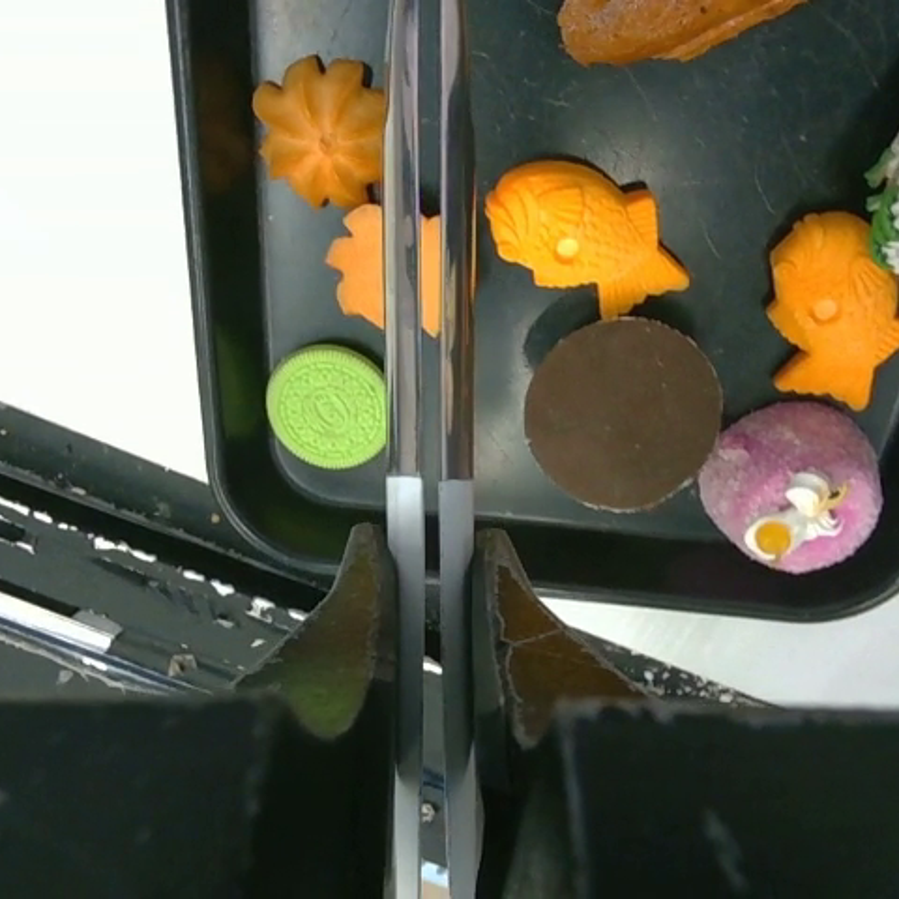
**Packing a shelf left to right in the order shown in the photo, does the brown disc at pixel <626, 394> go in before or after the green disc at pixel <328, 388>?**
After.

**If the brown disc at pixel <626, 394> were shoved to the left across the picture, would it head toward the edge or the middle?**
The middle.

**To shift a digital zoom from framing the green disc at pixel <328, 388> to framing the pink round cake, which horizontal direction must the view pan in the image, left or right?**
Right.

